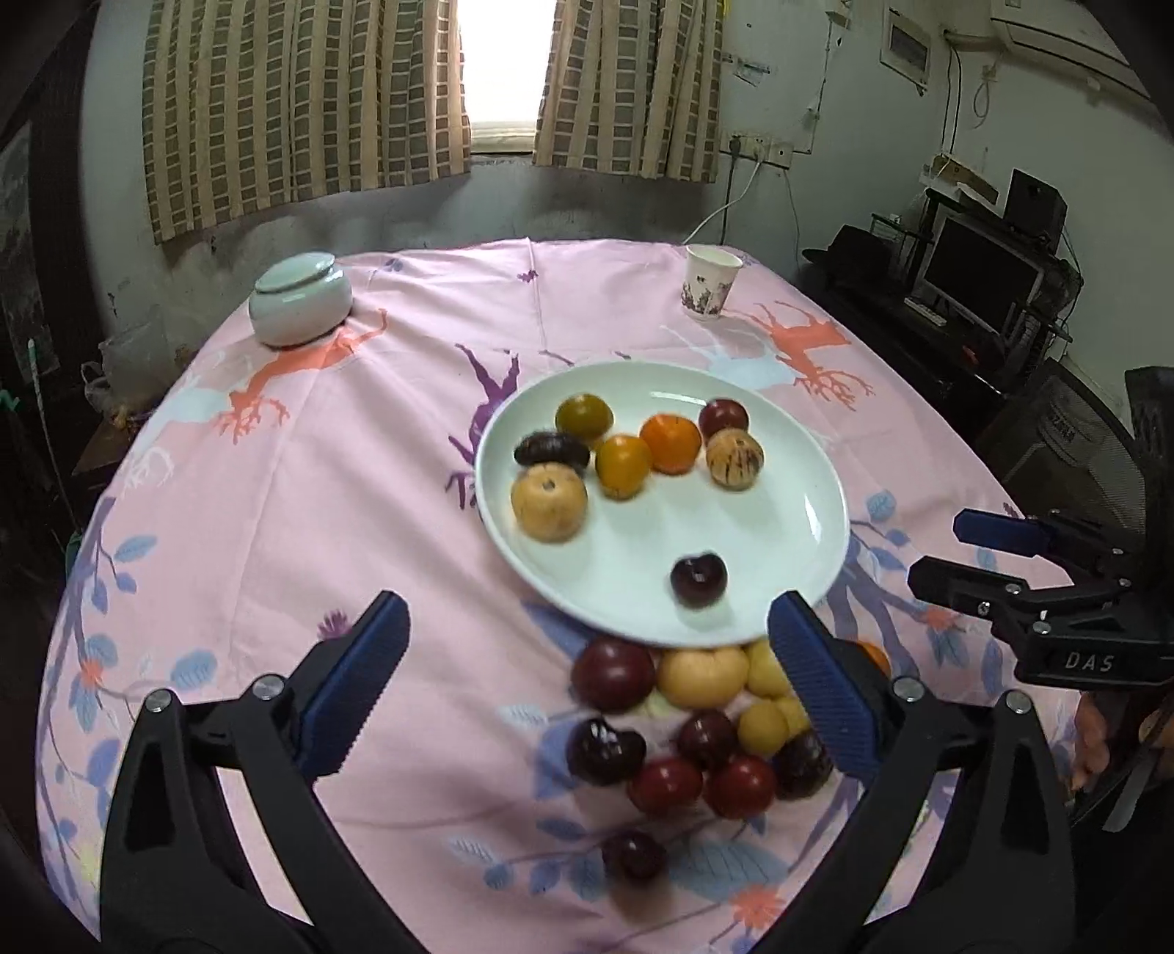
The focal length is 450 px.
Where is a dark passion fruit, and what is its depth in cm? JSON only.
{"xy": [551, 450], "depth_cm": 28.6}
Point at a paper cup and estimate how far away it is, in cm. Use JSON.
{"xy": [709, 281], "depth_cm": 49.8}
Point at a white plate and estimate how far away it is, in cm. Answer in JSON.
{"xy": [793, 529], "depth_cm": 29.4}
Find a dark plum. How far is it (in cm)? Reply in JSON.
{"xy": [698, 579], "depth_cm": 23.6}
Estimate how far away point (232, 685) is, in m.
0.178
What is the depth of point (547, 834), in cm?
15.6
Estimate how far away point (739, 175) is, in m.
1.061
